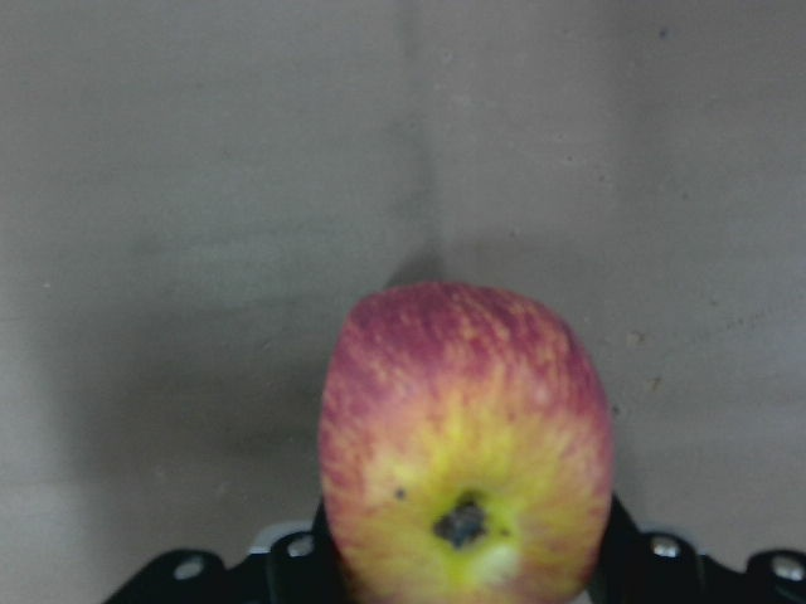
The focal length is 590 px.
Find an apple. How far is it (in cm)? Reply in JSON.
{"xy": [466, 437], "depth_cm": 10.0}
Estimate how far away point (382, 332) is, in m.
0.111
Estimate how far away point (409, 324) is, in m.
0.110
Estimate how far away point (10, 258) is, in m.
0.151
